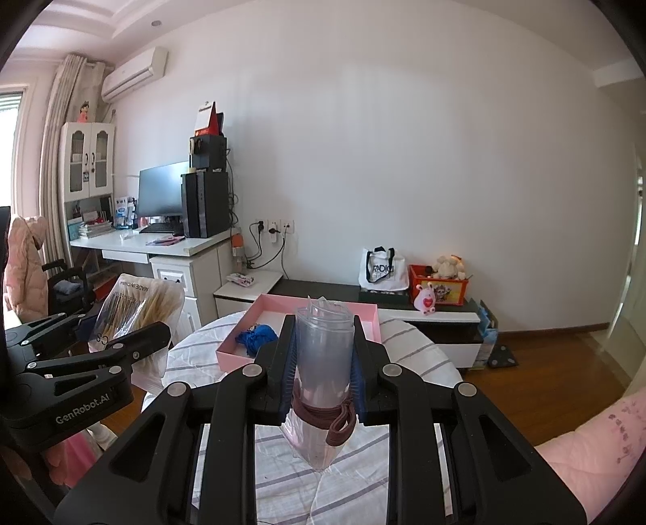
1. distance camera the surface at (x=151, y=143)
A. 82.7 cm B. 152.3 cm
B. 152.3 cm
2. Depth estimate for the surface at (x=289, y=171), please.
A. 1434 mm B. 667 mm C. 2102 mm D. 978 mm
A. 1434 mm
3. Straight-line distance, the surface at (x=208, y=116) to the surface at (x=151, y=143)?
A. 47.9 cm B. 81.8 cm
B. 81.8 cm
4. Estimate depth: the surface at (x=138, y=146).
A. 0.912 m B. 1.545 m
B. 1.545 m
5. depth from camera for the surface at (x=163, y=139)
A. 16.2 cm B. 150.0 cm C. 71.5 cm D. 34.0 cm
B. 150.0 cm
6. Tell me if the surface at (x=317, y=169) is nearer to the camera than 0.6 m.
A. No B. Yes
A. No
